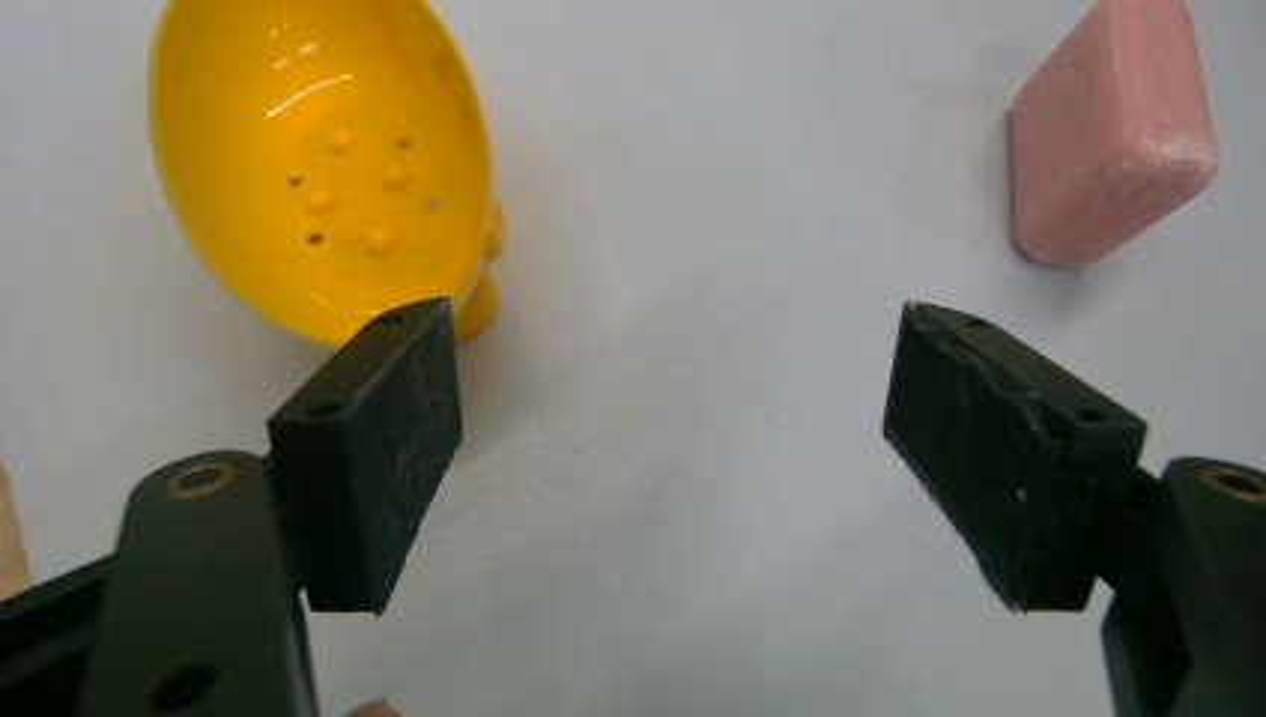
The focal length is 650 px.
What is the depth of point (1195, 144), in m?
0.180
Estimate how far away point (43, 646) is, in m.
0.061
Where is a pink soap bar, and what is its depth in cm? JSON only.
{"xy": [1115, 135], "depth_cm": 18.7}
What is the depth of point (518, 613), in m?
0.164
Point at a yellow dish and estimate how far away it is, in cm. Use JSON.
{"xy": [320, 165], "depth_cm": 18.1}
